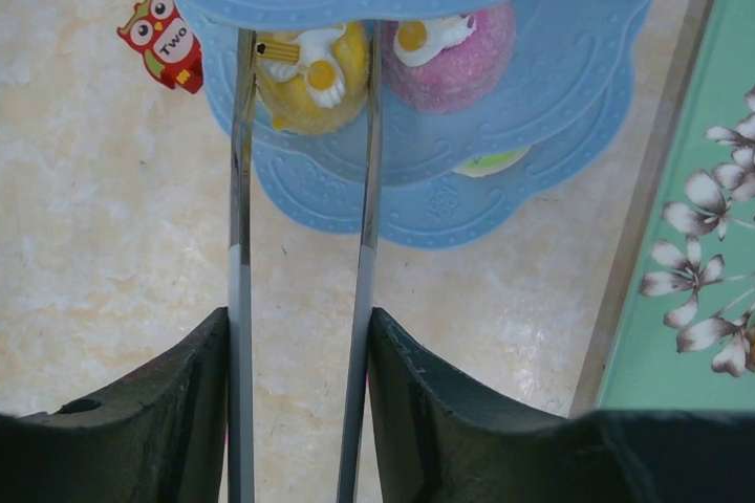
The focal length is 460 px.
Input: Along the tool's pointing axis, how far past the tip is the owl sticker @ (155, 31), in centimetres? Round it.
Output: 24 centimetres
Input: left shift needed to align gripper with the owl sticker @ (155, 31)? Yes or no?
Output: yes
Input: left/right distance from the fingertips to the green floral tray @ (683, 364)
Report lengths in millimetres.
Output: 215 millimetres right
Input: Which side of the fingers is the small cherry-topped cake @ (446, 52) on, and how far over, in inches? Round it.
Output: 2 inches right
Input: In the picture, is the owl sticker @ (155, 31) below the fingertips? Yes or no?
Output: no
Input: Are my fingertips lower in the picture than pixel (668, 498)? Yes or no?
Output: no
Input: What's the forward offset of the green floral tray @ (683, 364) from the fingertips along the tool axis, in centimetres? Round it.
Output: 4 centimetres
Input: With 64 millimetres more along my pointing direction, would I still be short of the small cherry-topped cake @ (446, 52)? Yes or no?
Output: yes
